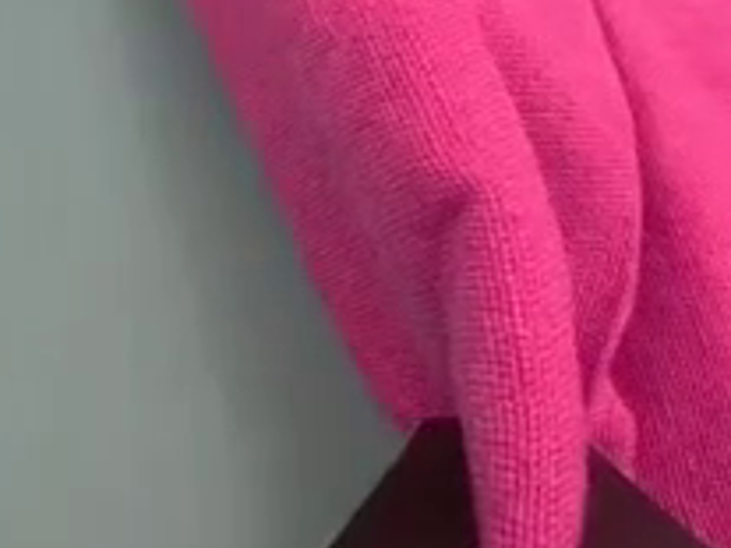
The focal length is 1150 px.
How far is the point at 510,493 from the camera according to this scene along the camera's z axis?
0.283 ft

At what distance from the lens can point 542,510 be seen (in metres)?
0.083

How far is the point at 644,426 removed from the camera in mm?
132

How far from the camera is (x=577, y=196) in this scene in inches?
5.21

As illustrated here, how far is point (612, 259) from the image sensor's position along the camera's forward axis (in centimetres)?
13.2

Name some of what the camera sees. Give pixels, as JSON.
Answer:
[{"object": "towel", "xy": [524, 471]}]

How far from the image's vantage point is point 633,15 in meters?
0.153

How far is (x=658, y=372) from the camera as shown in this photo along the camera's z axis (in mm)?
134

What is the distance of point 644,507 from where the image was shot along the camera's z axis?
8.5cm
